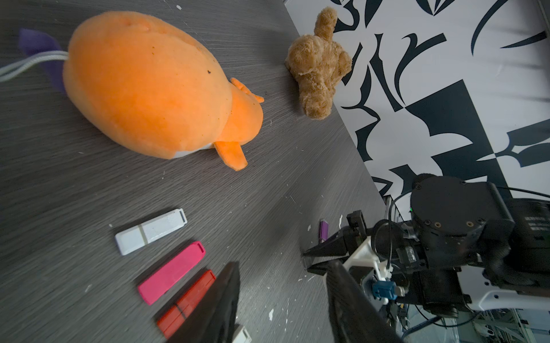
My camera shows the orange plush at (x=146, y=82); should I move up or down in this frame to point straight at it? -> up
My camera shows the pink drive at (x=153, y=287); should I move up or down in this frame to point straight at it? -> down
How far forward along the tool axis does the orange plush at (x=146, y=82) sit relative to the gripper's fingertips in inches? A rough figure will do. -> 3 inches
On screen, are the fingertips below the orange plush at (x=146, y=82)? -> yes
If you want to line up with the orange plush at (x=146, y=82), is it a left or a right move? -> left
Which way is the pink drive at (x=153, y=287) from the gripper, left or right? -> left
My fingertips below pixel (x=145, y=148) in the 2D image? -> yes
